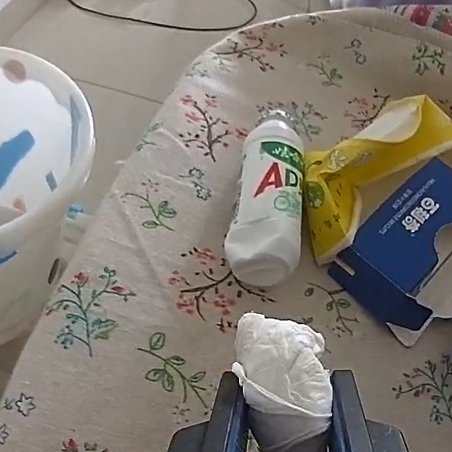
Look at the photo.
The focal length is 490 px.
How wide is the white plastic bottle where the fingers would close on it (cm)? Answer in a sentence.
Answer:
I'd put it at 3.5 cm.
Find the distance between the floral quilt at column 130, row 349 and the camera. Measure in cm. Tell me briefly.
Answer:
21.9 cm from the camera.
